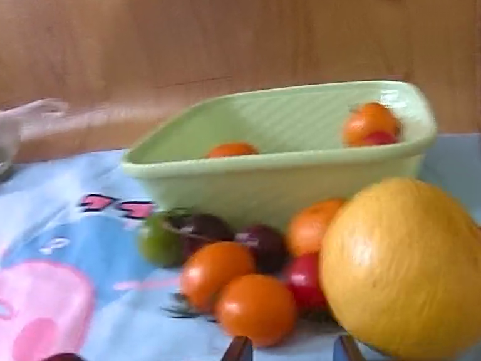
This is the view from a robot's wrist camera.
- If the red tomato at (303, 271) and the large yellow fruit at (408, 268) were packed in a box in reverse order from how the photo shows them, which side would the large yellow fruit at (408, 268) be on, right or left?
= left
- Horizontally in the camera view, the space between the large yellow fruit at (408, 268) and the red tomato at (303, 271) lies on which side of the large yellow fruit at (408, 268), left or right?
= left
